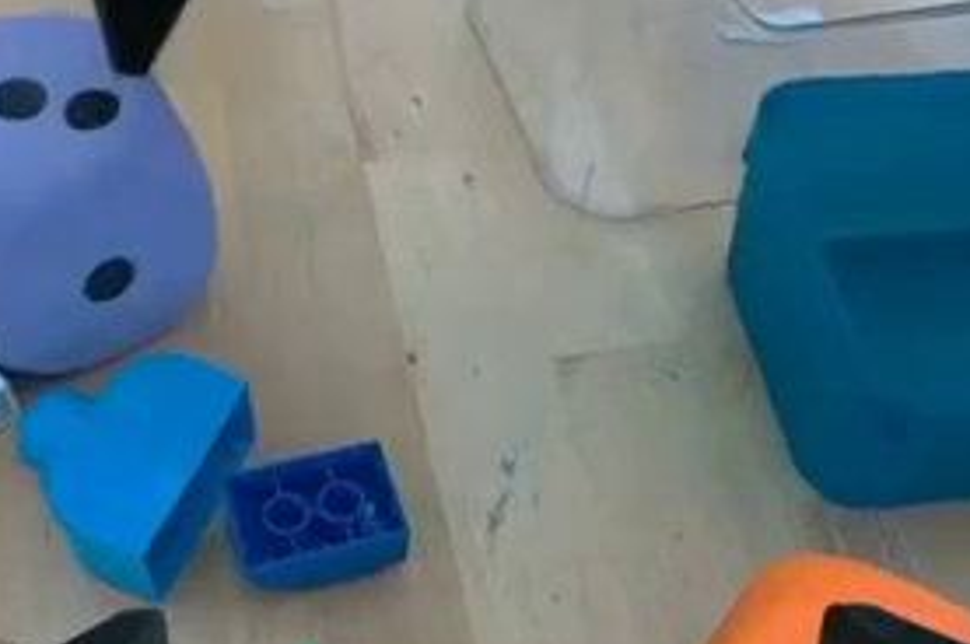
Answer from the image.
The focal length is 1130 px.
Measured across, the blue brick at column 316, row 509 comes to 49 mm.
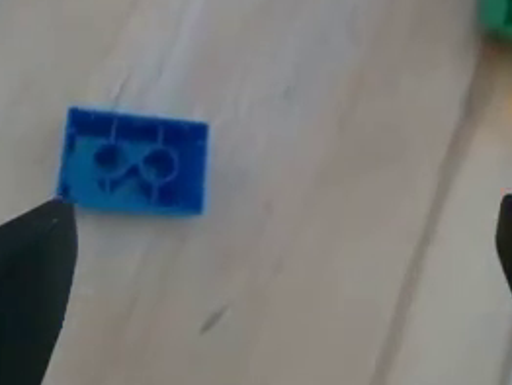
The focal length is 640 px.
Measured across, the small blue brick at column 133, row 157 comes to 32 mm.
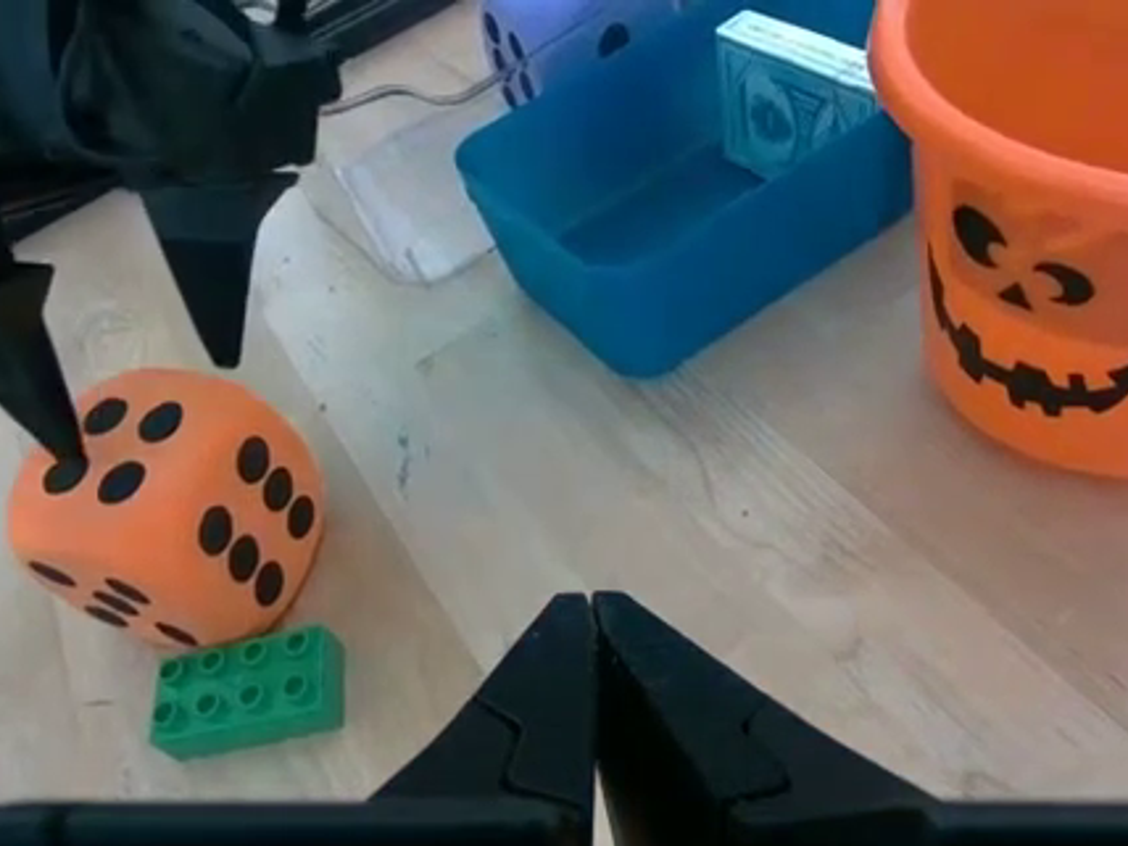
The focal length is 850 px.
Measured across, the green brick at column 249, row 694 comes to 35 mm.
